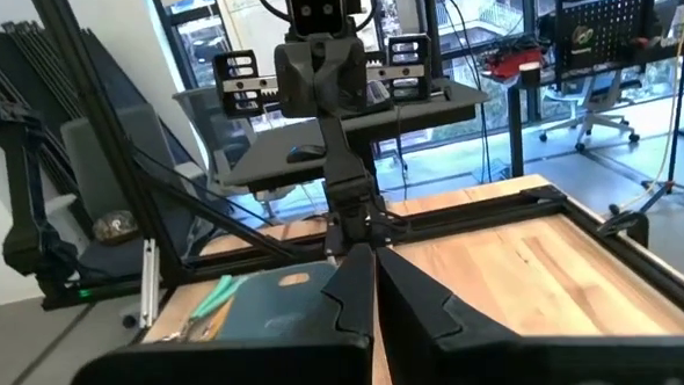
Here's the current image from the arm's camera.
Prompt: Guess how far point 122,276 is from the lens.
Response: 77.0 cm.

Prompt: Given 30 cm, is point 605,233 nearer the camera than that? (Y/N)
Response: N.

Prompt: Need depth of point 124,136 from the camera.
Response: 62.4 cm.

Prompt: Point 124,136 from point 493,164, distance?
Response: 282.1 cm.

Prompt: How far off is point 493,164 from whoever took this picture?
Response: 296.7 cm.

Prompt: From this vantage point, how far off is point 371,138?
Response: 104.1 cm.

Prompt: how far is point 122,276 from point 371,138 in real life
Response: 68.1 cm.

